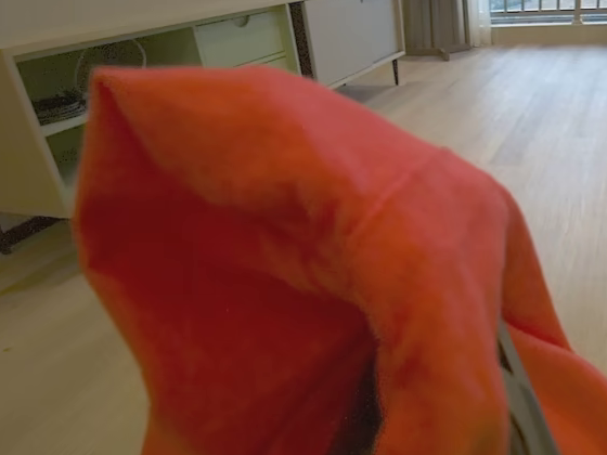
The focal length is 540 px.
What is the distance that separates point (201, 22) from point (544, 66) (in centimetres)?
216.8

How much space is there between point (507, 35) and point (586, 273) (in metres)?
3.34

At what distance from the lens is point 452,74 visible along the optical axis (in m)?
3.02

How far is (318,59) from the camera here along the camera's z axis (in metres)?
2.15

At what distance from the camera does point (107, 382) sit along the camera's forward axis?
1.06m

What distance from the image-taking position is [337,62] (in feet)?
7.55

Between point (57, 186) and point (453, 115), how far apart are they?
5.031 feet

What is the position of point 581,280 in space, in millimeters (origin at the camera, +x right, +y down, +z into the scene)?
(563, 113, 1017)

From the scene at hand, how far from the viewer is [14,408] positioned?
1046mm

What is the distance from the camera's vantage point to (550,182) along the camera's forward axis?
146.7cm

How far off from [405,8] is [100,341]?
10.781 ft

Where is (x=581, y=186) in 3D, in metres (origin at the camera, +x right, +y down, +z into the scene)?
(0.780, -0.111, 1.401)

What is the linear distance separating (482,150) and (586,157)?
35.8cm

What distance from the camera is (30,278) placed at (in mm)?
1504

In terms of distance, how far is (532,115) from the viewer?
2.08 m

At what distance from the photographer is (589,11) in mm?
3722

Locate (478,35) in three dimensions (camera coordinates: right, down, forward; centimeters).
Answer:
(128.6, -144.1, 382.5)
